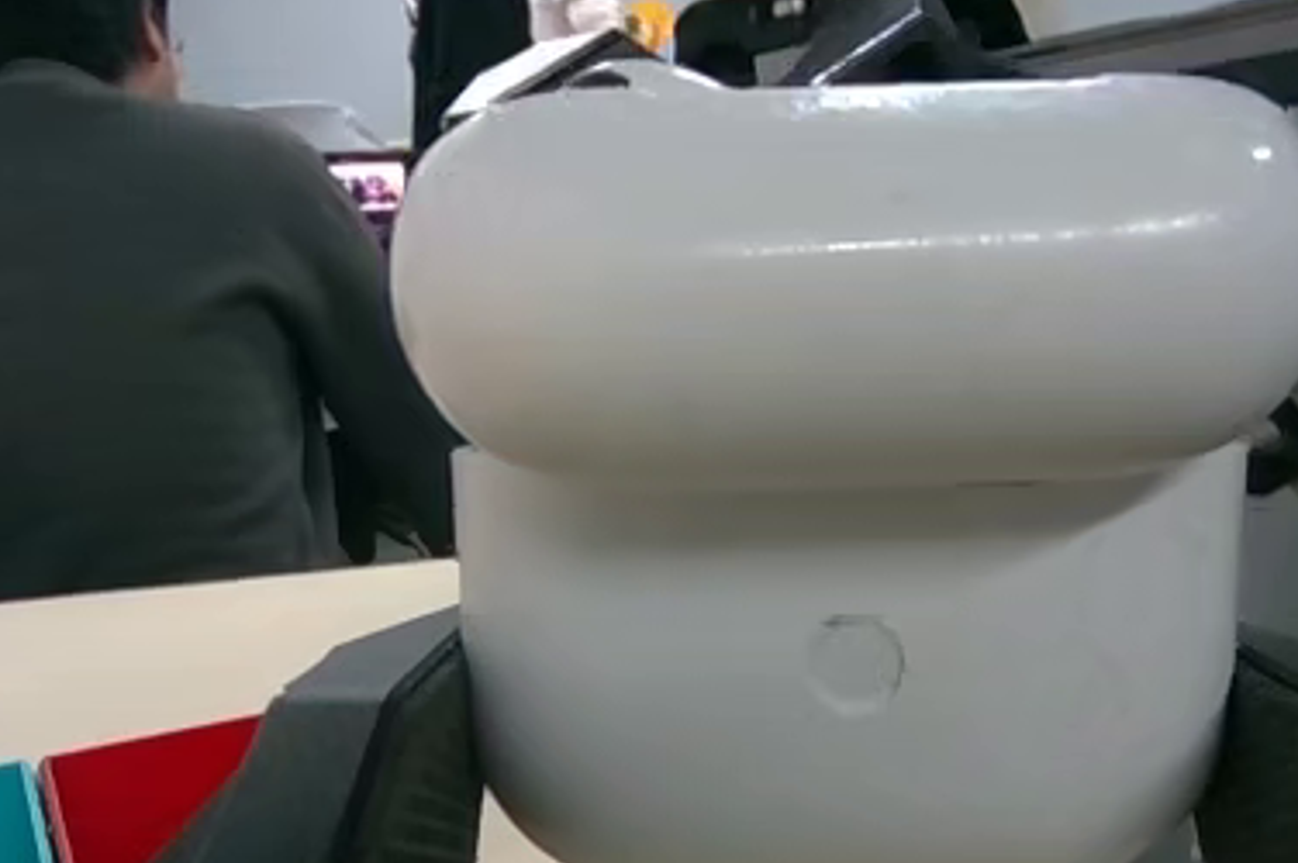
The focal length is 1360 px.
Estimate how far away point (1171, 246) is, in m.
0.070
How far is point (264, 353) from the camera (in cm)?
106.0
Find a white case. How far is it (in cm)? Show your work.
Location: (854, 598)
Edge pixels: (457, 476), (1244, 476)
Size in the image = 1244 - 457 = 787 px
True size ~ 4.9 cm
Distance from the camera = focal length * true size / size in the image = 1360 * 4.9 / 787 = 8.5 cm
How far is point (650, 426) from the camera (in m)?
0.074
